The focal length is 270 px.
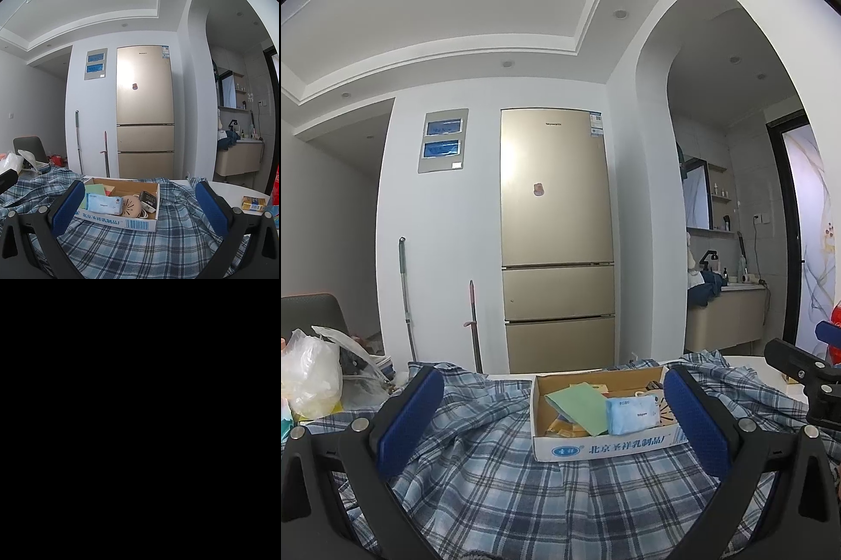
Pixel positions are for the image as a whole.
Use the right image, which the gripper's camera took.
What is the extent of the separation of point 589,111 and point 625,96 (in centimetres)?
53.7

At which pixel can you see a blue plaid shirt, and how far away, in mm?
[511, 482], 222 mm

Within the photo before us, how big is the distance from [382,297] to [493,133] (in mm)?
1371

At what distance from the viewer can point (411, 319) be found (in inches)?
61.69

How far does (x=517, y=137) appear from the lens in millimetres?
1147

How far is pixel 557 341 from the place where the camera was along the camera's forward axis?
48.01 inches

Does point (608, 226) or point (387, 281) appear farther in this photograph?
point (387, 281)

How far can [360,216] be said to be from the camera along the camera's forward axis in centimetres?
282.9

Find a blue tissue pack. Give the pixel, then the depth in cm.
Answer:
(629, 413), 25.8 cm

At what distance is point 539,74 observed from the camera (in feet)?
5.268

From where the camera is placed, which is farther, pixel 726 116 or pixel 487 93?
pixel 726 116

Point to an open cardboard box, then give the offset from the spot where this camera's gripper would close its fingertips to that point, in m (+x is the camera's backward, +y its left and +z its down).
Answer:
(597, 449), offset (-0.128, -0.047, 0.152)

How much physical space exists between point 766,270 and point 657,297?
120.7 cm

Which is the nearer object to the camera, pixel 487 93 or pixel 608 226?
pixel 608 226

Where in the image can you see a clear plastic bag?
[307, 377]

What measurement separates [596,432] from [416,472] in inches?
8.18

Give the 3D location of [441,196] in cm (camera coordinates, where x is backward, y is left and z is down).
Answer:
(-157.1, 79.1, -55.8)

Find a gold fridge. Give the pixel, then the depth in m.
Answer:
(556, 241), 1.201 m

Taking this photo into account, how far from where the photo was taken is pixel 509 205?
1159 mm

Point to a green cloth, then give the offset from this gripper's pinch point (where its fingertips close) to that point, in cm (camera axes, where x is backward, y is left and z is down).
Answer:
(580,405), offset (-18.0, -2.8, 11.9)

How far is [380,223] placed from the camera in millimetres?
1502

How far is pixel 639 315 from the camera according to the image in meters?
1.539

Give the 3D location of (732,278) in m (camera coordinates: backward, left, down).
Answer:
(-1.885, -1.428, -0.019)
